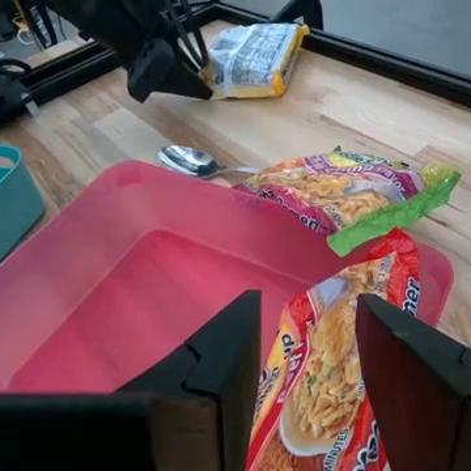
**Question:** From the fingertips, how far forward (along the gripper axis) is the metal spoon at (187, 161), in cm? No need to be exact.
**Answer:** 30 cm

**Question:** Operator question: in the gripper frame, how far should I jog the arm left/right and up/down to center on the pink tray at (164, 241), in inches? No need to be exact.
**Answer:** left by 4 in, down by 3 in

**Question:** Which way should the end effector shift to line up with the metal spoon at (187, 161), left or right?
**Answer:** left

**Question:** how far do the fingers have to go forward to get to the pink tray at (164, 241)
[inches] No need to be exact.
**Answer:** 9 in

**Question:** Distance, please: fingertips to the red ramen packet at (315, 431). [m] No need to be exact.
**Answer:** 0.07 m

